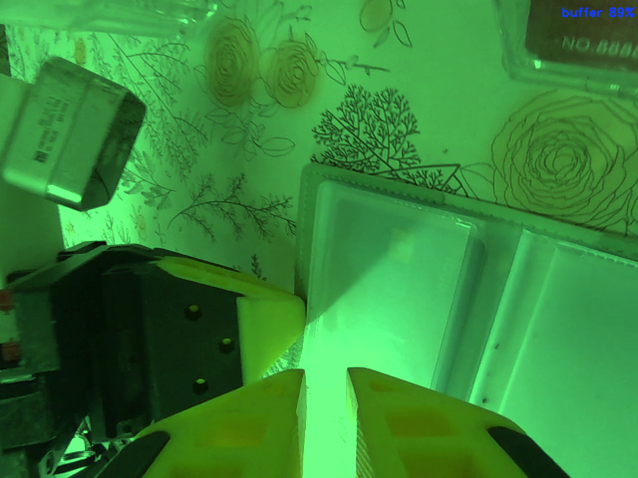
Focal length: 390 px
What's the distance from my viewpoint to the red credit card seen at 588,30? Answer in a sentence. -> I'd estimate 8.2 centimeters.
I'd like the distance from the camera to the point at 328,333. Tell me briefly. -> Roughly 16.1 centimeters from the viewpoint.
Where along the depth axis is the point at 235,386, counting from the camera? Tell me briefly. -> Roughly 14.3 centimeters.
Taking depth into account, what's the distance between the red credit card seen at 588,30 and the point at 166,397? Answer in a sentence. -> It comes to 16.0 centimeters.
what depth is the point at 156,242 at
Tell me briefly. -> Close to 26.2 centimeters.
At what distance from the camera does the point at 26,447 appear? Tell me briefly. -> Approximately 10.5 centimeters.
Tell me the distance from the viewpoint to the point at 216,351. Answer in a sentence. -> Its depth is about 13.9 centimeters.
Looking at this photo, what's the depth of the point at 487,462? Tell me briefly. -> Depth: 5.4 centimeters.
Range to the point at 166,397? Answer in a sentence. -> The depth is 13.6 centimeters.
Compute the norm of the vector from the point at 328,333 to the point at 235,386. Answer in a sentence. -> It comes to 4.2 centimeters.
